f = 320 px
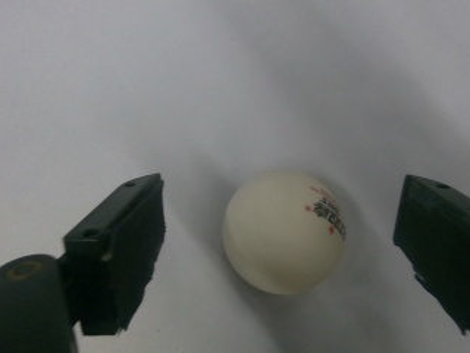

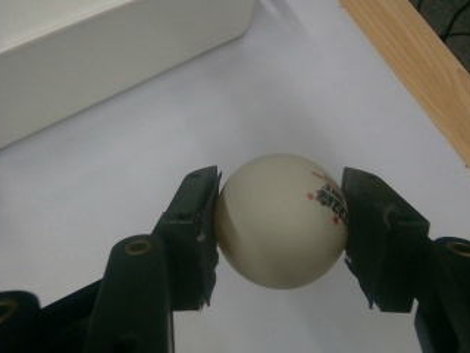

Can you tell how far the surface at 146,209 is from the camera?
Around 0.254 meters.

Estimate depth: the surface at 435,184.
Around 0.283 meters.

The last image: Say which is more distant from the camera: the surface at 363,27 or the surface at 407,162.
The surface at 363,27.

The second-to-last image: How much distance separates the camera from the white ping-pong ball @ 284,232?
Around 0.090 meters.

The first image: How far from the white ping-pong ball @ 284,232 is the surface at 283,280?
Around 0.016 meters.

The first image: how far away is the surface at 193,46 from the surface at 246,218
Around 0.081 meters.

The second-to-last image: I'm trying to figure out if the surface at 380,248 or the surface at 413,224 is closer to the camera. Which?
The surface at 413,224.

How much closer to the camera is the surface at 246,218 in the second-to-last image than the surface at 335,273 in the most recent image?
0.160 meters.

